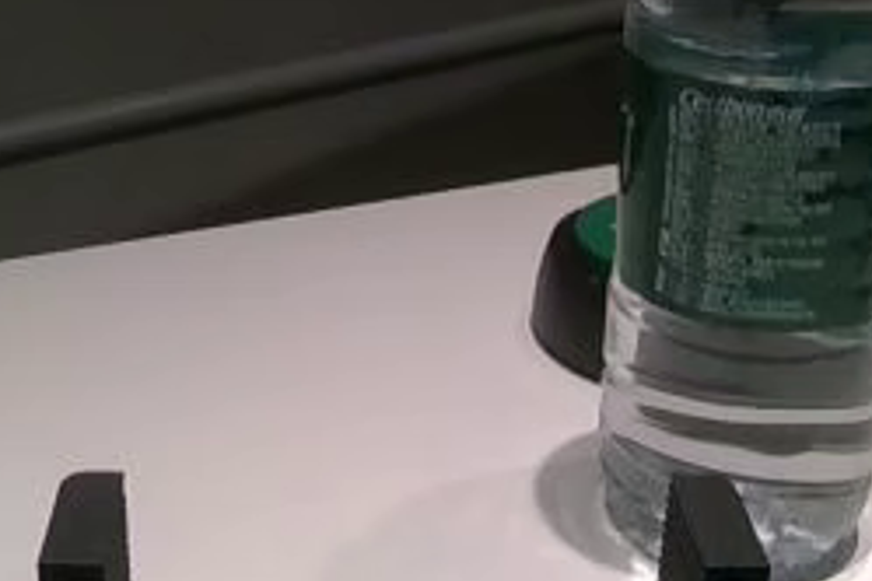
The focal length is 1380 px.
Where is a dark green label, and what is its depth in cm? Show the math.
Position in the image: (768, 194)
Edge pixels: (751, 322), (776, 89)
Span in pixels = √((776 − 751)² + (322 − 89)²) = 234 px
Real span ≈ 4.9 cm
Distance from the camera = focal length × real span / span in pixels = 1380 × 4.9 / 234 = 28.9 cm
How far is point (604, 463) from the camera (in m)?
0.330
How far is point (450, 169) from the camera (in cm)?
103.4
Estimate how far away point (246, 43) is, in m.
0.955
